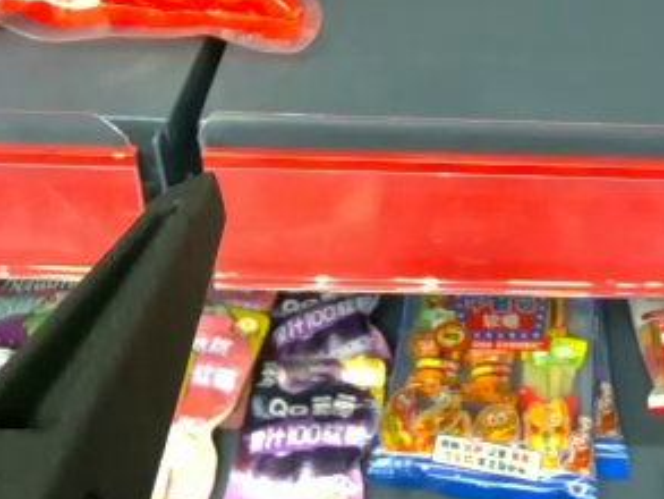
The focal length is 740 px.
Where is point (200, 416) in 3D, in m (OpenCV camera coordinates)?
(-0.092, 0.122, 0.574)

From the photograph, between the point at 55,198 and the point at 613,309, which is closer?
the point at 55,198

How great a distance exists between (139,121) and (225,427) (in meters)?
0.396

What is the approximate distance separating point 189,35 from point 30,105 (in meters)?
0.048

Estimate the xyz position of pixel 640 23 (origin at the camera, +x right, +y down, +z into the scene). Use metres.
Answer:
(0.096, -0.070, 0.220)

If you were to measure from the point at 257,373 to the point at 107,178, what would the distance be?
39.6 cm

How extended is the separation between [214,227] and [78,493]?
5.6 cm

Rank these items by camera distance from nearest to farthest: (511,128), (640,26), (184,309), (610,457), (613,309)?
1. (184,309)
2. (511,128)
3. (640,26)
4. (610,457)
5. (613,309)

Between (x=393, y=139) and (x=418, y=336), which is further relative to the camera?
(x=418, y=336)

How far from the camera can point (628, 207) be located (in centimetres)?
19.0

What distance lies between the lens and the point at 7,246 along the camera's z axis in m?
0.230

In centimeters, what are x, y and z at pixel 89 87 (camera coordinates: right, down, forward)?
(-6.7, -4.6, 22.5)

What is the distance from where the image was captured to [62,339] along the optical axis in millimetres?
96

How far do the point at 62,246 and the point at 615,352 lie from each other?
0.452m

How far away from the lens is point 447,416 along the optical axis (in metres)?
0.517

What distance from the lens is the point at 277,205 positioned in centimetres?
20.8

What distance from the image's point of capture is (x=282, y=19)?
227 millimetres

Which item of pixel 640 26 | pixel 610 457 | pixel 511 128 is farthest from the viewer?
pixel 610 457

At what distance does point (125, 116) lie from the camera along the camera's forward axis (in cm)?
21.6

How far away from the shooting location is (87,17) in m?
0.240

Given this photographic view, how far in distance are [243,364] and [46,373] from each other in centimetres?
50.2

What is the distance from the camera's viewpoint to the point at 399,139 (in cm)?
20.0

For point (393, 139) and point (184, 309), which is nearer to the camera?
point (184, 309)
